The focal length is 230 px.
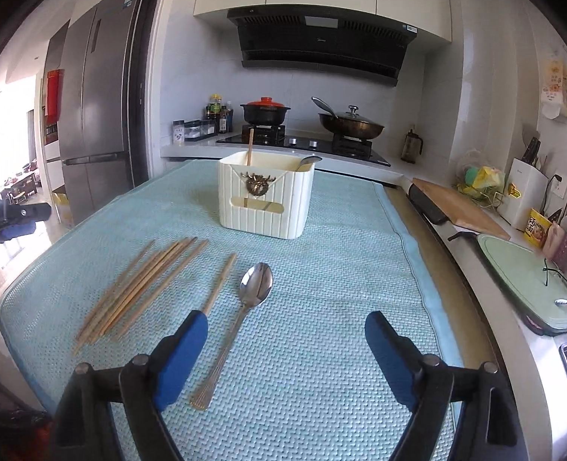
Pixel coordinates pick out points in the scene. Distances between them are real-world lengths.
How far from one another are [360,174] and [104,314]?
2.781 feet

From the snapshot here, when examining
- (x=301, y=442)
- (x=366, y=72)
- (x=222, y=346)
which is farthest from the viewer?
(x=366, y=72)

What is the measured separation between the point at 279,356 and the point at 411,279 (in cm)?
26.2

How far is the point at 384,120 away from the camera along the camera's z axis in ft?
3.840

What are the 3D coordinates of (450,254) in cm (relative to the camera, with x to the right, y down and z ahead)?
(37.4, 4.5, 41.7)

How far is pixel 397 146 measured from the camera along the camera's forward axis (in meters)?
1.223

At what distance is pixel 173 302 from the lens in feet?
0.849

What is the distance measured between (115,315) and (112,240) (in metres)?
0.207

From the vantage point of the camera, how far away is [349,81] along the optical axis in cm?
110.8

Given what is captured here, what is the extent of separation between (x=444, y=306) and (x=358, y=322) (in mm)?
168

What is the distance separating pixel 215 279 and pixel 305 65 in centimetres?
126.1

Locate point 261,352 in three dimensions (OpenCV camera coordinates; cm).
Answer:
(-2.4, 12.8, 21.7)

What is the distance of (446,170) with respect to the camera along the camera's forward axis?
78.7 cm

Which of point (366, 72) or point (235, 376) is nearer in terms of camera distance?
point (235, 376)

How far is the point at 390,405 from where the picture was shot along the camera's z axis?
161mm

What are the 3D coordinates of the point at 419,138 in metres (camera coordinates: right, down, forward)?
(0.740, -0.524, 1.034)

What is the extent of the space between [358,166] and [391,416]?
789 millimetres

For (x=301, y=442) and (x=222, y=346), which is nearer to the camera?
(x=301, y=442)

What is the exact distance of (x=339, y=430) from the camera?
5.60 inches

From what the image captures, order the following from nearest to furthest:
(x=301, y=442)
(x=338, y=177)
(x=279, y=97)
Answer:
1. (x=301, y=442)
2. (x=338, y=177)
3. (x=279, y=97)

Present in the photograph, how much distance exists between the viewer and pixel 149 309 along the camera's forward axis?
246mm

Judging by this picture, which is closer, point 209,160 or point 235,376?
point 235,376

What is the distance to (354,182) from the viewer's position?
762 mm
